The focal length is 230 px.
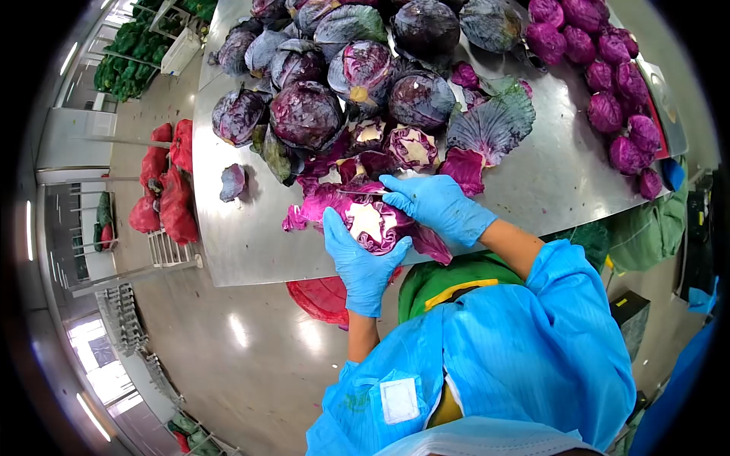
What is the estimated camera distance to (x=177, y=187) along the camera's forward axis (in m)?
1.463

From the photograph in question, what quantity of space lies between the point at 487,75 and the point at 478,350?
0.536 m

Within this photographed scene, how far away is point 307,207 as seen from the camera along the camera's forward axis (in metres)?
0.491

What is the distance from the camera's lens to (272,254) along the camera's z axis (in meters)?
0.572

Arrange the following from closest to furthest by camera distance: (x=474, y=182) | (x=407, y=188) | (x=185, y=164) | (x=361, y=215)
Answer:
(x=407, y=188)
(x=361, y=215)
(x=474, y=182)
(x=185, y=164)

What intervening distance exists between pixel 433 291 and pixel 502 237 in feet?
0.605

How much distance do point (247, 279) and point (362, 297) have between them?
0.442 meters

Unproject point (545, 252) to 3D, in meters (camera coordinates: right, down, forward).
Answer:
(0.235, 0.040, 0.251)

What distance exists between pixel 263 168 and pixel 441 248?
1.566 feet

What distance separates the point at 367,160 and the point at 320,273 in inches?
11.45

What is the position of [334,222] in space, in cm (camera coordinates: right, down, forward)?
(-5.9, -0.1, 36.3)

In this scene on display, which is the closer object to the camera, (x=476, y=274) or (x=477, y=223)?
(x=477, y=223)

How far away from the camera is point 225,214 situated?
0.601 metres

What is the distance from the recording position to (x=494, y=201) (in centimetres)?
42.9

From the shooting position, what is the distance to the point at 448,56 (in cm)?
40.3

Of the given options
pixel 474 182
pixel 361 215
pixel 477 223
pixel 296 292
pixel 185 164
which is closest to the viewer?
pixel 477 223

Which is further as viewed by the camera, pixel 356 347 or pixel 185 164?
pixel 185 164

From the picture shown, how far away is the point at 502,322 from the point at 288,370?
2062 millimetres

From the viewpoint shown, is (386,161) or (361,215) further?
(386,161)

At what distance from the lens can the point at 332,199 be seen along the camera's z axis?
19.04 inches

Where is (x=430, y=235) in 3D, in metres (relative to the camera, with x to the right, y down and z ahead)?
(0.118, 0.024, 0.458)

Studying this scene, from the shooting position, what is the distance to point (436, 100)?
1.108 feet

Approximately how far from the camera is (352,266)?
0.345 metres
